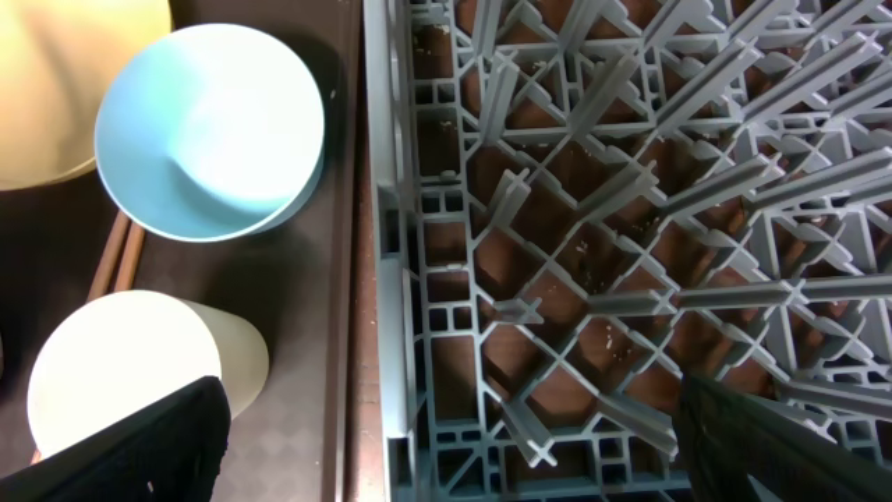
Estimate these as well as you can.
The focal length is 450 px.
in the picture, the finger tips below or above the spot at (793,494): Above.
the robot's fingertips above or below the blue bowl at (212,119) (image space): Below.
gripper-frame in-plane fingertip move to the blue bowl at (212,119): Left: 14.0 cm / up: 3.0 cm.
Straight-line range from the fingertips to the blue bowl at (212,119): 25.2 cm.
